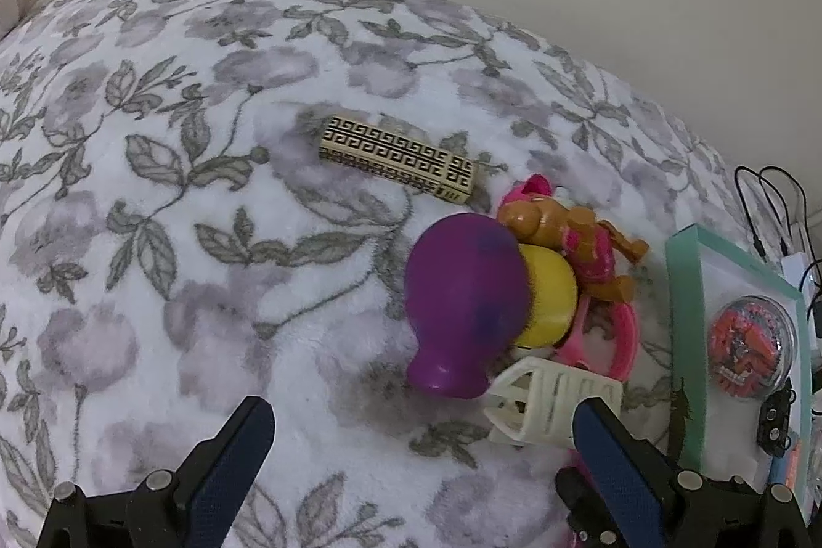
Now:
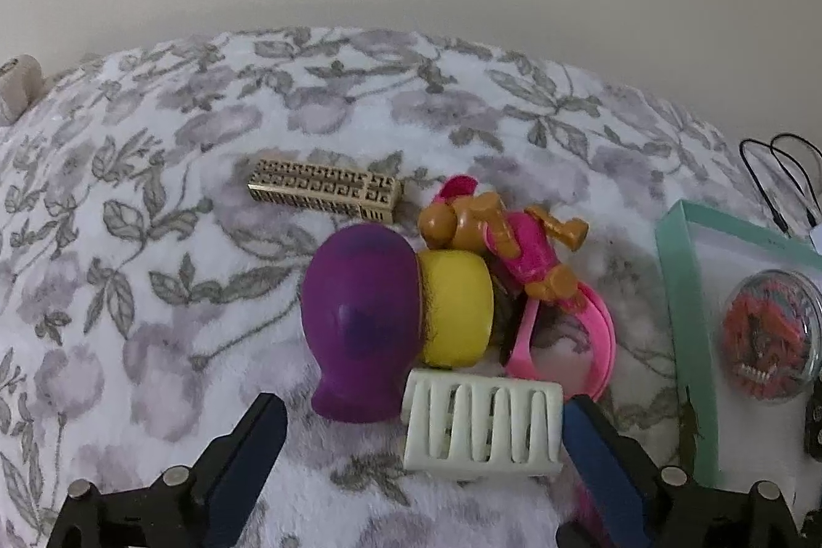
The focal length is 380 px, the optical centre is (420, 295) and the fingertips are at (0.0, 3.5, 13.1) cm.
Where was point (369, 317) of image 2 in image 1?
[489, 305]
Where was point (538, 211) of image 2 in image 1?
[606, 224]
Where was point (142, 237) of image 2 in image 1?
[181, 181]
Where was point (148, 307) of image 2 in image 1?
[195, 264]
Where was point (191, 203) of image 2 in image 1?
[242, 149]
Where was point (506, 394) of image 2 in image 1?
[567, 379]
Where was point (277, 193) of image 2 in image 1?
[351, 155]
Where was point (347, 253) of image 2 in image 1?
[462, 242]
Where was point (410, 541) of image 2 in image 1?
[475, 500]
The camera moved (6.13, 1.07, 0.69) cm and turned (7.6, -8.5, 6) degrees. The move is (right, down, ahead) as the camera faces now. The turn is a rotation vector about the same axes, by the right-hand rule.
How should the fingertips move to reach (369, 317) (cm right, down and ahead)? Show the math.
Same point in image 1: (489, 305)
Lens distortion: small
Corrected for the turn = (489, 305) rotated by (-7.6, 8.5, -6) degrees = (554, 347)
Parallax in x = 554 - 369 = 185 px
Pixels from centre = 554 - 420 = 134 px
Depth = (focal length * move right - pixels from centre * move ahead) / parallax = (380 * 6.13 - 134 * 0.69) / 185 = (2329.4 - 92.46) / 185 = 2236.94 / 185 = 12.1 cm
Right of the camera = (x - centre x) * depth / focal length = (369 - 420) * 12.1 / 380 = -1.6 cm
Down from the camera = (y - centre y) * depth / focal length = (317 - 295) * 12.1 / 380 = 0.7 cm
Offset = (right, down, depth) - fingertips = (-1.6, 0.7, 12.1) - (0.0, 3.5, 13.1) = (-1.6, -2.8, -1.0) cm
If I closed now, would that point be between the fingertips? no
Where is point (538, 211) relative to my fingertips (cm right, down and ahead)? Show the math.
Same point in image 1: (606, 224)
Lens distortion: too large to triangulate
Estimated depth ~ 13.9 cm
Right of the camera ~ 4.6 cm
Down from the camera ~ -3.2 cm
Offset = (right, down, depth) - fingertips = (4.6, -3.2, 13.9) - (0.0, 3.5, 13.1) = (4.6, -6.7, 0.8) cm
If I closed now, would that point be between the fingertips? no
